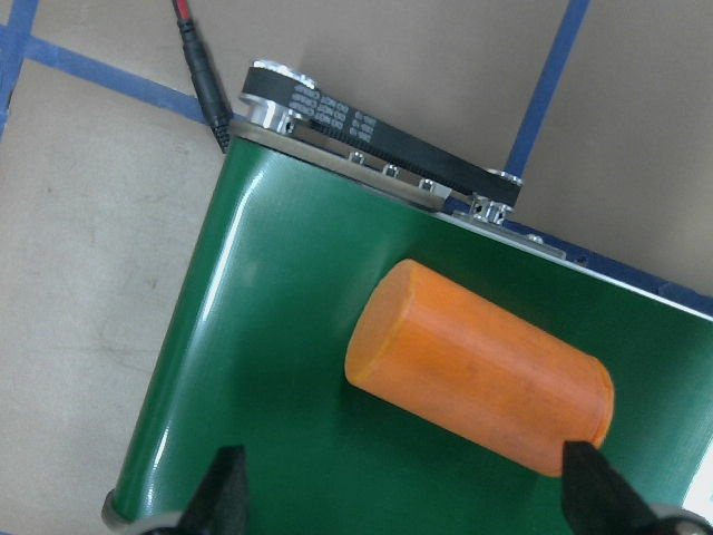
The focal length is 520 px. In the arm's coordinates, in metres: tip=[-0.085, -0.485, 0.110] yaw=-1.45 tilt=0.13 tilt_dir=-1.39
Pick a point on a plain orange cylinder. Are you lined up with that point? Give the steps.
Plain orange cylinder: at (437, 350)
Spot straight below the gripper: (380, 409)
Error right in the picture ≈ 0.012 m
Error up in the picture ≈ 0.033 m
Picture right, in the arm's axes = (cos(yaw), sin(yaw)) = (cos(-1.45), sin(-1.45)) = (0.121, -0.993)
Picture up, in the arm's axes = (-sin(yaw), cos(yaw)) = (0.993, 0.121)
Move = error right · picture right + error up · picture up = 0.012 · (0.121, -0.993) + 0.033 · (0.993, 0.121) = (0.034, -0.008) m
New position = tip + move = (-0.085, -0.485) + (0.034, -0.008) = (-0.051, -0.493) m
Distance to move = √(0.034² + (-0.008)²) = 0.035 m
Lined up (within 0.02 m)? 0.035 ≥ 0.02, so no
